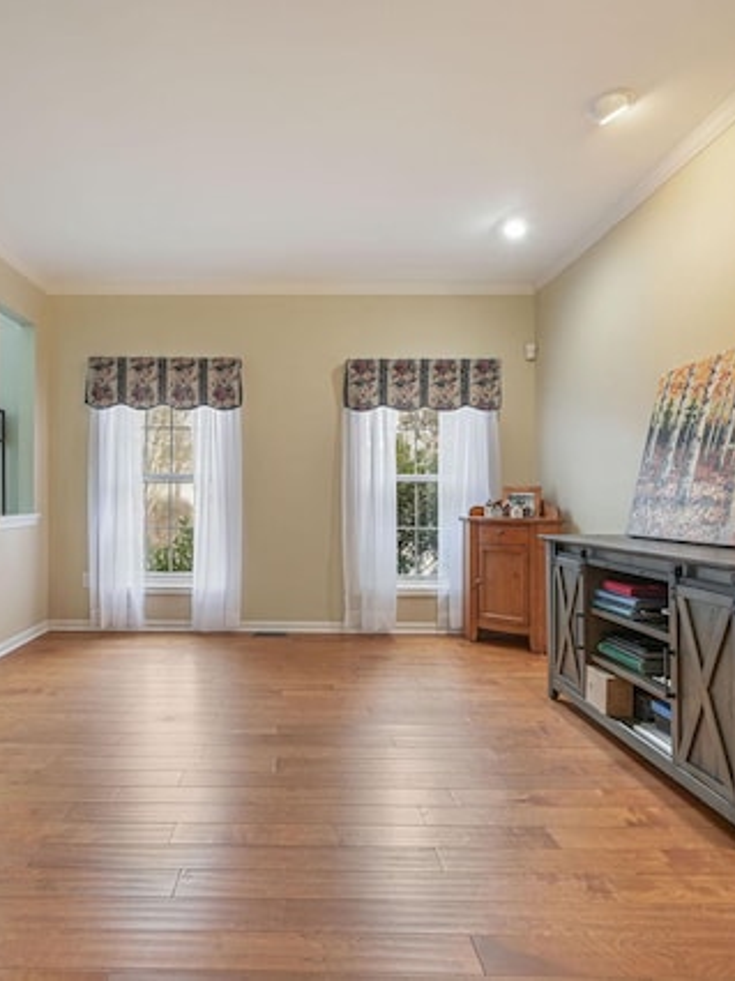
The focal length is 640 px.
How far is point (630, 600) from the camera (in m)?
2.711
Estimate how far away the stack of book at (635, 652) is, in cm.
274.4
